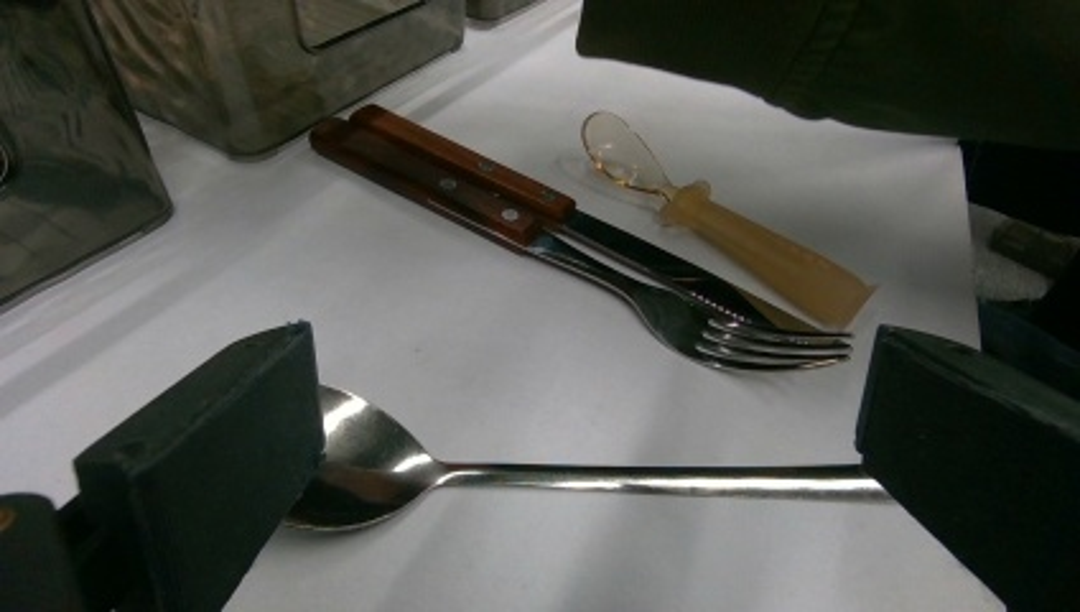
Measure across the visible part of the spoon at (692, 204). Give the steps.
True span ≈ 13.5 cm
Opposite edges: (582, 130), (855, 313)
Apparent span = sqrt((855 - 582)^2 + (313 - 130)^2) = 329 px
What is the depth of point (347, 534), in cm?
12.7
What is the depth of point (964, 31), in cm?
16.3
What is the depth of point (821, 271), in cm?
19.0
